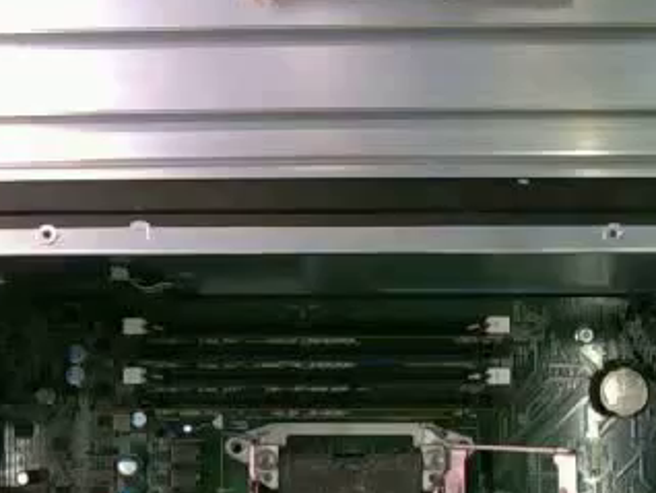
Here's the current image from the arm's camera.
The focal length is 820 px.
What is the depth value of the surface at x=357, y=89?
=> about 38.9 centimetres
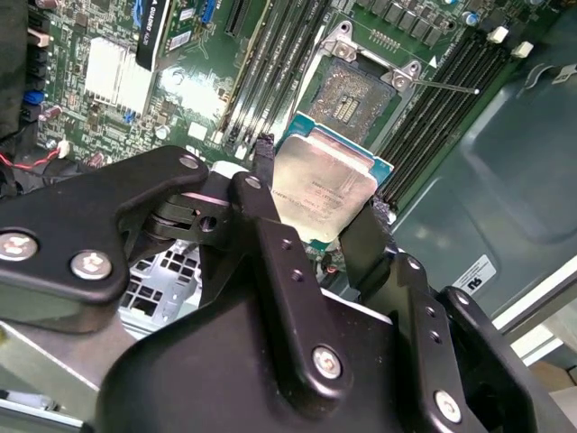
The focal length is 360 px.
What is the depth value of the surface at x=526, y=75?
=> about 23.8 centimetres
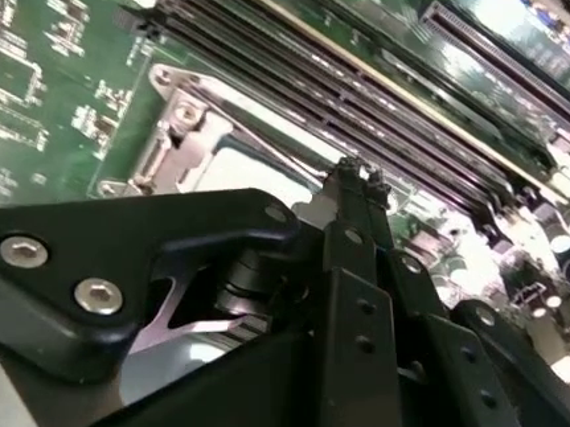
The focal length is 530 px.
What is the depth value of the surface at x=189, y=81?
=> about 18.0 centimetres
